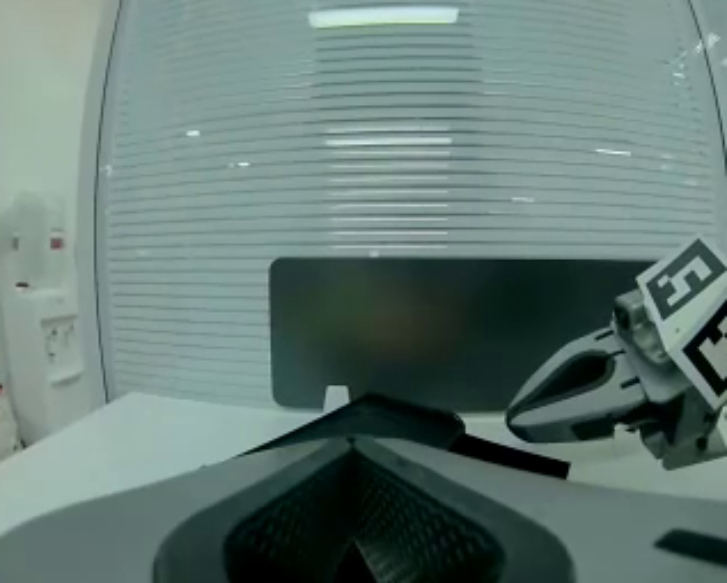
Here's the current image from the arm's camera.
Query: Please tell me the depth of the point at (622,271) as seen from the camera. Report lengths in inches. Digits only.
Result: 18.8
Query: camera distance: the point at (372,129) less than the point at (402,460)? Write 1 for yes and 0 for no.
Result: 0
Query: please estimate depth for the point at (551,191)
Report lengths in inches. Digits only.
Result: 20.3
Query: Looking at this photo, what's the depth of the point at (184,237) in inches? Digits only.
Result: 21.7
